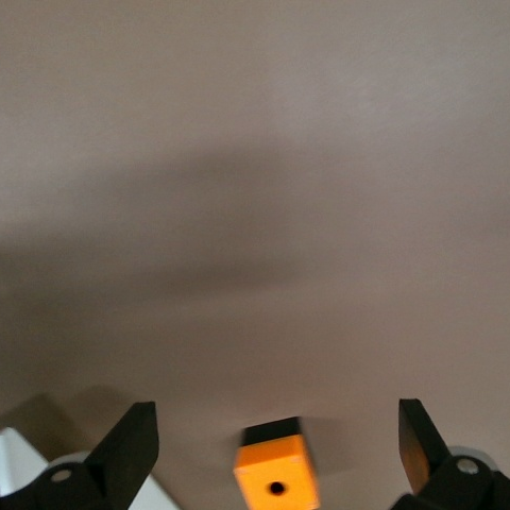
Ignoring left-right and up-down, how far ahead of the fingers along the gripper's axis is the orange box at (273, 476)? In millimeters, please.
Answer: 264
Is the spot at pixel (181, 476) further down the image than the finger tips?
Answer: yes
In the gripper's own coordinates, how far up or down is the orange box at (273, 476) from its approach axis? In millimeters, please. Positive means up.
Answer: -214
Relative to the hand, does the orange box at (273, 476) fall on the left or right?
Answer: left
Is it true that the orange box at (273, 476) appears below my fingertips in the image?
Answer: yes
